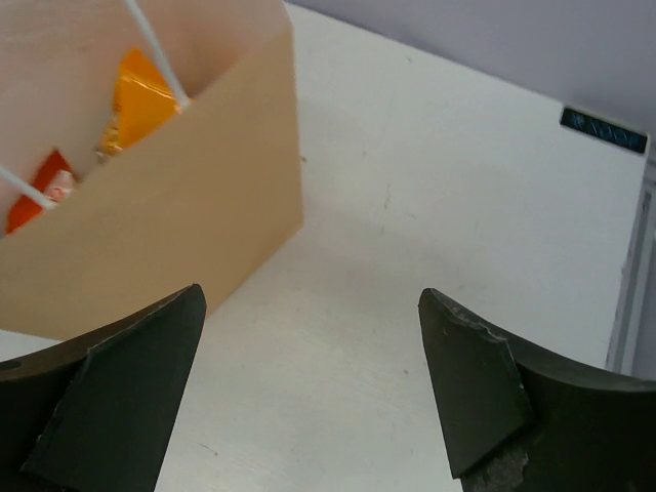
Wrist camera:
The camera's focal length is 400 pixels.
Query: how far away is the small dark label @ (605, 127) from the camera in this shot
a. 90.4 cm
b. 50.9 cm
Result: b.
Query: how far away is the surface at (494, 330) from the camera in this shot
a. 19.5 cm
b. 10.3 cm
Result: b.
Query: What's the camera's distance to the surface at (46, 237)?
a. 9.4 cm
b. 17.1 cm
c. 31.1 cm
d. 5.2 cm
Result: b.
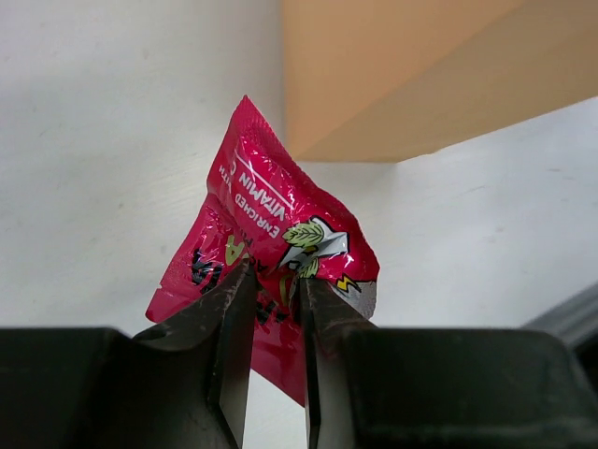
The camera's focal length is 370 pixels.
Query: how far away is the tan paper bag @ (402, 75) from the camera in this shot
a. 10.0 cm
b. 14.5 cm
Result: b.
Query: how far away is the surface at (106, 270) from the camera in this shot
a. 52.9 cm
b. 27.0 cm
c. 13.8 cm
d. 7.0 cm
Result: b.
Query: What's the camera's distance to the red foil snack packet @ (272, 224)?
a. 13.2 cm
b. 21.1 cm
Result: a.
